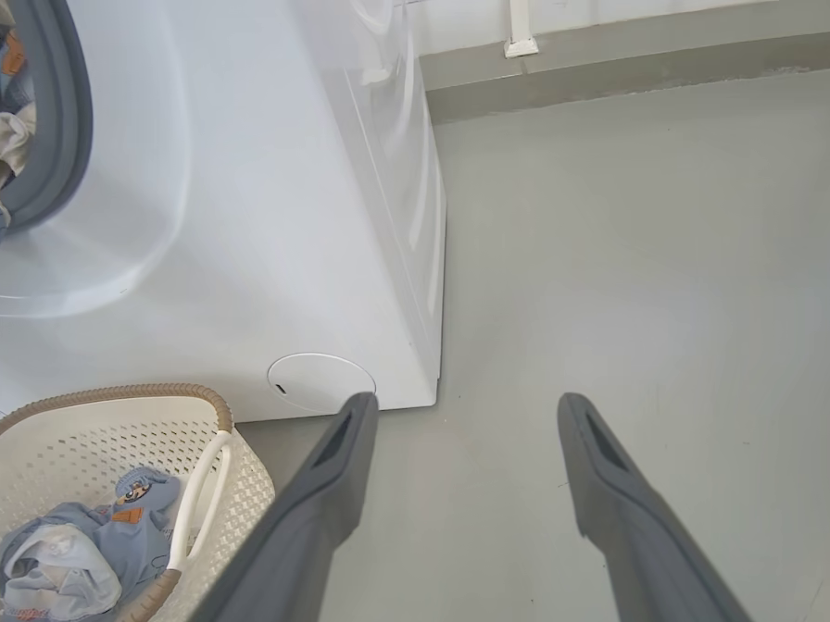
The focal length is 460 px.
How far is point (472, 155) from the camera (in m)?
0.85
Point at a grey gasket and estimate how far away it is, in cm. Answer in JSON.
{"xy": [60, 112], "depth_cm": 26.3}
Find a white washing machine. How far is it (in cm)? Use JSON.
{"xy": [248, 184], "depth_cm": 28.0}
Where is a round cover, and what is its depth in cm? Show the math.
Pixel: (321, 381)
Endpoints: (270, 384), (374, 384)
Size in the image = 374 - 270 = 104 px
Physical size: about 10.2 cm
Depth = focal length * physical size / size in the image = 460 * 10.2 / 104 = 45.1 cm
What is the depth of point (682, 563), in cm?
6.5
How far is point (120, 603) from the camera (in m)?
0.39
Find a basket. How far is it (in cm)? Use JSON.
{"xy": [110, 398], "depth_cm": 42.5}
